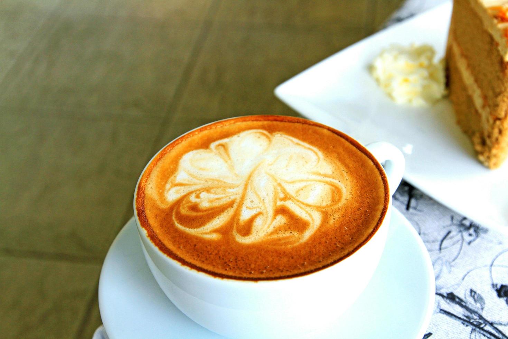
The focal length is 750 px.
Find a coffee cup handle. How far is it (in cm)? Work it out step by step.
Pixel: (389, 162)
Endpoints: (379, 141), (399, 183)
Apparent size = sqrt((399 - 379)^2 + (183 - 141)^2) = 47 px
Real size ≈ 1.9 cm
Depth = focal length * real size / apparent size = 750 * 1.9 / 47 = 30.3 cm
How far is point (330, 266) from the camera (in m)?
0.254
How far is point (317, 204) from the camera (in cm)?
28.4
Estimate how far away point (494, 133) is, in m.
0.396
